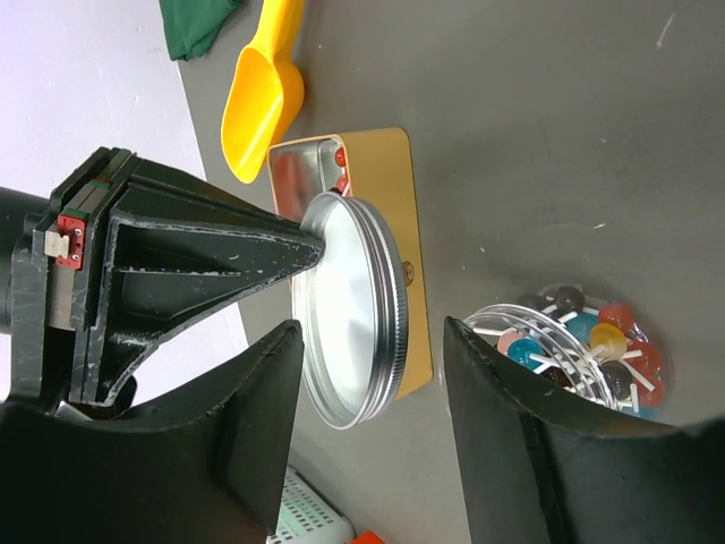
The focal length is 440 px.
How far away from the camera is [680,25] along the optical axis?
0.518 feet

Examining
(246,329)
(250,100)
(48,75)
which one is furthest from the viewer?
(246,329)

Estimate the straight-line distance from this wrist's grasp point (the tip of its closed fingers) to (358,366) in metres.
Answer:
0.02

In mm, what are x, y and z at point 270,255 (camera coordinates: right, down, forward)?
(-40, -7, 182)

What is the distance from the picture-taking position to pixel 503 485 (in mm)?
79

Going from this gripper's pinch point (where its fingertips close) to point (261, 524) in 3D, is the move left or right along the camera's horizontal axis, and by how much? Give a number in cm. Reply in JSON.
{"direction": "left", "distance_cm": 2.4}

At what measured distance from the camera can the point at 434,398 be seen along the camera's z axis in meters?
0.34

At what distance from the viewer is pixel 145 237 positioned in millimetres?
168

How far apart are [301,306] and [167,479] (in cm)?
14.3

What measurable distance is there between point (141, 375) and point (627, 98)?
66.1 cm

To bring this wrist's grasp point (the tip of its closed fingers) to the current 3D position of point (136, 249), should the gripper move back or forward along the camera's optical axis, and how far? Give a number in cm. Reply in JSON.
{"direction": "forward", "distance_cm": 1.9}

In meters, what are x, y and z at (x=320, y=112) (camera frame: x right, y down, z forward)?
(-0.040, -0.131, 0.362)

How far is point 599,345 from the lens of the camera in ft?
0.60

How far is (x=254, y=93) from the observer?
1.226 feet

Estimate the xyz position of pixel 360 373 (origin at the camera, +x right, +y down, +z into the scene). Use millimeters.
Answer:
(-3, 35, 154)

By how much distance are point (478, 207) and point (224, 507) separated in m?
0.22

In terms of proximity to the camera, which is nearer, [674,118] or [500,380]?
[500,380]

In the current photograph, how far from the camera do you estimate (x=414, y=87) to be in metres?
0.27

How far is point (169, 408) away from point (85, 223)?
95 mm

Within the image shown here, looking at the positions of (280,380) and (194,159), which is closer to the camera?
(280,380)

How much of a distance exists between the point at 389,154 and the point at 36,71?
52.6 centimetres

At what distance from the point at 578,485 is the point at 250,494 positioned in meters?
0.06

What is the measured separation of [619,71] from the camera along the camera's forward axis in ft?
0.58

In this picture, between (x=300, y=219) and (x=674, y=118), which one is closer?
(x=674, y=118)

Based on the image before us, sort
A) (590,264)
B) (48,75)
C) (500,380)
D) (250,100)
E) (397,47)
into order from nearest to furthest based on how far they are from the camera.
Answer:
(500,380)
(590,264)
(397,47)
(250,100)
(48,75)

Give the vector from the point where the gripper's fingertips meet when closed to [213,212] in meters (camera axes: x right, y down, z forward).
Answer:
(-0.061, -0.043, 0.022)

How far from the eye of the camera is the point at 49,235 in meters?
0.14
